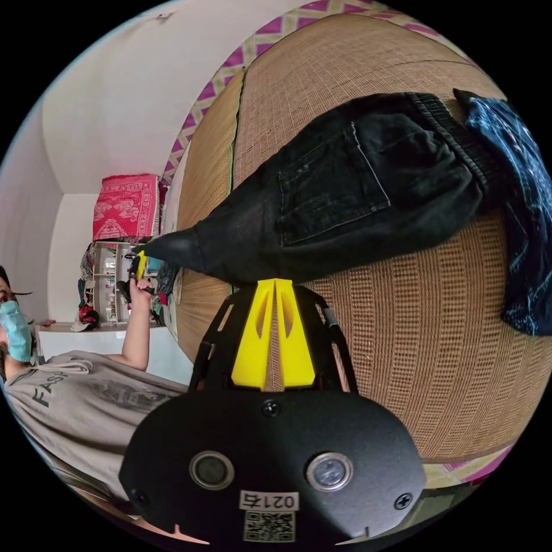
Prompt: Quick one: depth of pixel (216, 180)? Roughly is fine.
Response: 24 inches.

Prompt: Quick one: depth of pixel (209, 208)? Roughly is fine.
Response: 25 inches.

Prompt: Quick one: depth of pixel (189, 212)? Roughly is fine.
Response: 35 inches.

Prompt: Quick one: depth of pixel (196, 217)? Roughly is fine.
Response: 31 inches.

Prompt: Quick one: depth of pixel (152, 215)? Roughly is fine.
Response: 72 inches.

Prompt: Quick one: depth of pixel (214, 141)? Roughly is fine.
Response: 28 inches.

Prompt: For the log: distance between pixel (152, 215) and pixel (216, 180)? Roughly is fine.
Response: 78 inches.

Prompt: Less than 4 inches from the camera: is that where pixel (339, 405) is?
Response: Yes.

